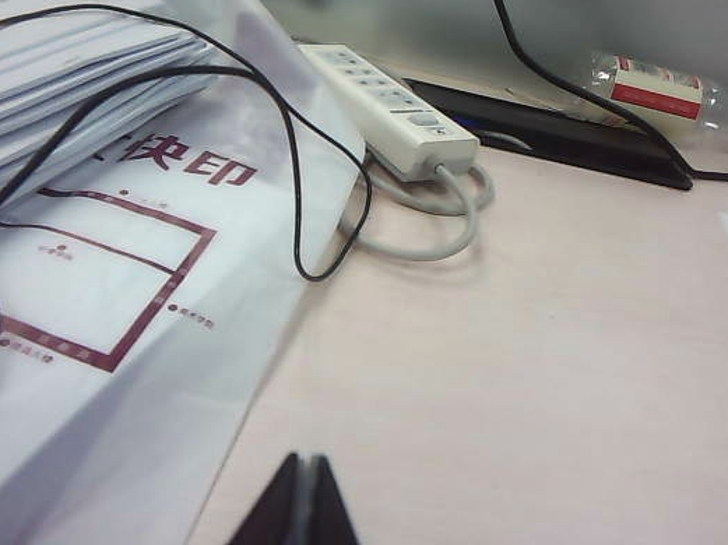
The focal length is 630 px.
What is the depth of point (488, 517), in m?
0.248
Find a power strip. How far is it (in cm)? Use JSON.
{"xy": [414, 139], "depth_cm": 42.0}
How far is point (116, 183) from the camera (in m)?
0.330
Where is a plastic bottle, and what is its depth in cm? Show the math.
Location: (689, 108)
Edge pixels: (673, 139), (694, 75)
Apparent span = sqrt((694 - 673)^2 + (139 - 75)^2) = 67 px
True span: about 6.0 cm
Depth = focal length * true span / apparent span = 630 * 6.0 / 67 = 56.4 cm
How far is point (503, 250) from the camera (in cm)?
40.7
